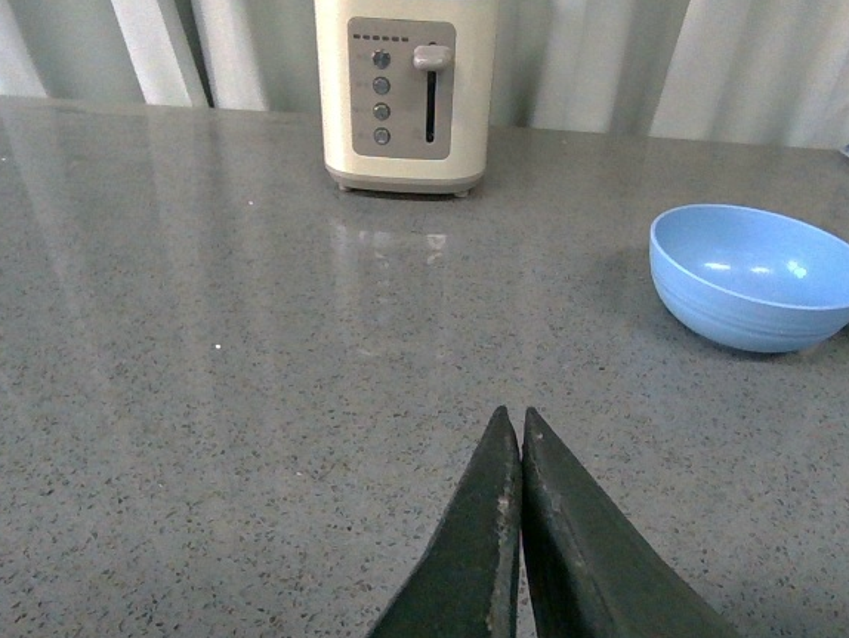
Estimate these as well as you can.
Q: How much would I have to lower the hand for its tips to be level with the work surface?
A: Approximately 14 centimetres.
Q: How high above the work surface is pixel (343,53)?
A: Approximately 13 centimetres.
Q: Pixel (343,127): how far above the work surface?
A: Approximately 7 centimetres.
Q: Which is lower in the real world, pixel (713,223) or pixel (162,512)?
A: Pixel (162,512).
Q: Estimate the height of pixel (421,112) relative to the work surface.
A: Approximately 9 centimetres.
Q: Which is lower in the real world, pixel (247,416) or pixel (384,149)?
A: Pixel (247,416).
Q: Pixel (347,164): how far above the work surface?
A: Approximately 4 centimetres.
